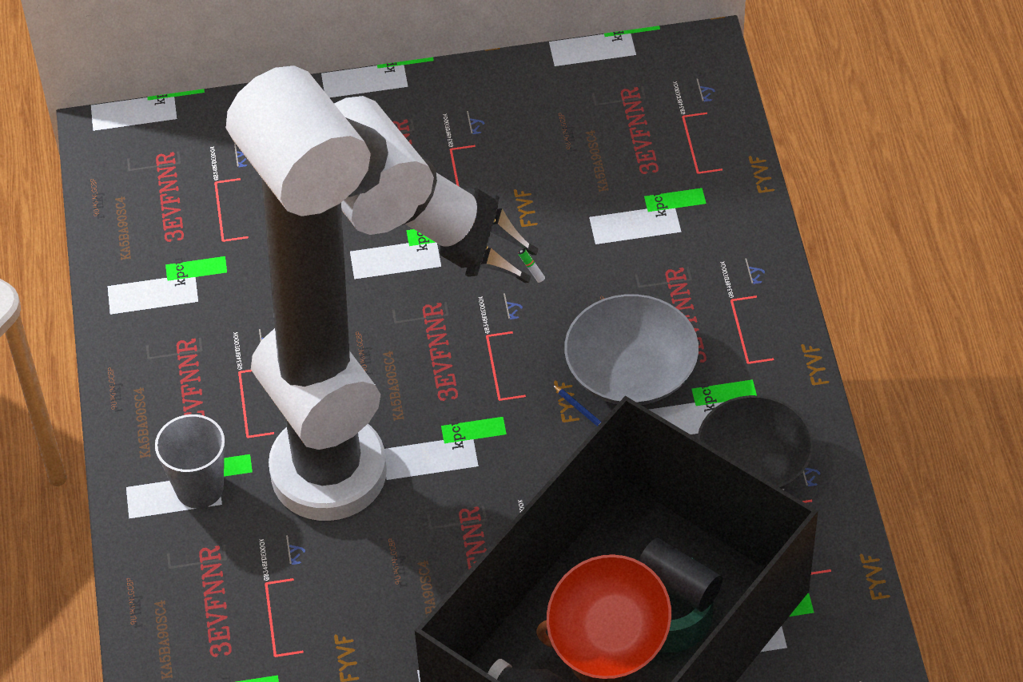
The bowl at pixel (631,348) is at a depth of 11.0 ft.
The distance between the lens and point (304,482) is 10.5 ft.
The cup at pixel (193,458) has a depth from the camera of 10.6 ft.
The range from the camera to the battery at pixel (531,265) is 10.4 ft.
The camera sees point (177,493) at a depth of 10.5 ft.
